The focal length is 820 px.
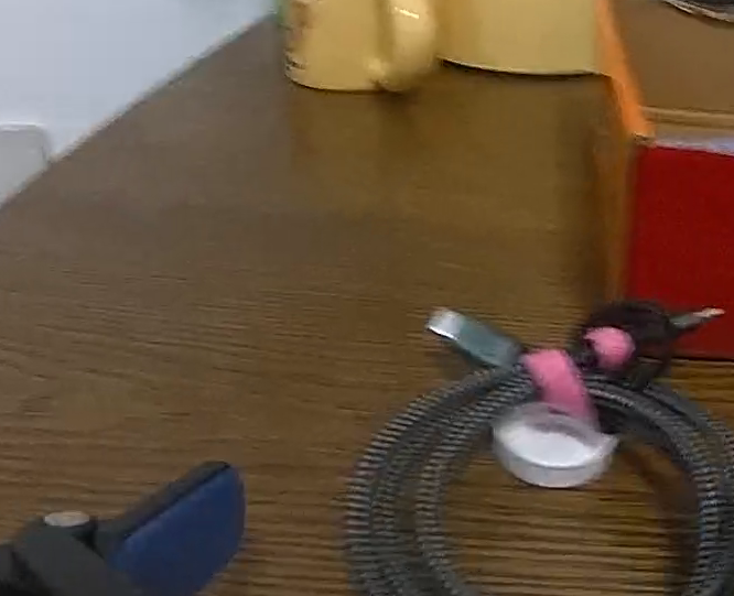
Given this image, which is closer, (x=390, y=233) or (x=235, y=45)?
(x=390, y=233)

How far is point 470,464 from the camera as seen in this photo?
219 millimetres

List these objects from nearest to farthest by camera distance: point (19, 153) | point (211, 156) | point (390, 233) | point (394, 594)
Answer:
1. point (394, 594)
2. point (390, 233)
3. point (211, 156)
4. point (19, 153)

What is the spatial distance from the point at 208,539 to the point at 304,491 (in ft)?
0.28

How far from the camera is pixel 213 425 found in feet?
0.78

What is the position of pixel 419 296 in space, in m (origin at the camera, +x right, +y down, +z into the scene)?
(0.018, 0.000, 0.291)

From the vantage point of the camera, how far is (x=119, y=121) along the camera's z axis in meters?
0.47

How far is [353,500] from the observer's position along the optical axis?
0.656 feet

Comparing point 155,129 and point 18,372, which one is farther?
point 155,129

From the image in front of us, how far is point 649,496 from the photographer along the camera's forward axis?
0.20 metres

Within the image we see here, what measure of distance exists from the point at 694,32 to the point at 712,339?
231mm

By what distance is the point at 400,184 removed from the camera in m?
0.37

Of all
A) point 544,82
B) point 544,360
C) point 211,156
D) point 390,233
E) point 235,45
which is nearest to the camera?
point 544,360

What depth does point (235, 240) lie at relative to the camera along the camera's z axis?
336 millimetres

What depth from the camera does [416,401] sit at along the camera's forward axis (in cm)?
23.4

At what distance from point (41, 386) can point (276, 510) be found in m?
0.10

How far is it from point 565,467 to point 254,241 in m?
0.17

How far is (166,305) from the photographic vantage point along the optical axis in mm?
295

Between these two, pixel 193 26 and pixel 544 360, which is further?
pixel 193 26

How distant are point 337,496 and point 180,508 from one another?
0.302 feet

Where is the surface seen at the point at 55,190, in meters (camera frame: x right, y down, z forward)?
(-0.158, -0.052, 0.392)

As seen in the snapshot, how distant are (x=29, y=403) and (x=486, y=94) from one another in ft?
1.08

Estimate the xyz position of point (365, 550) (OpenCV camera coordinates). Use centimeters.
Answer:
(-0.2, 5.8, 18.3)
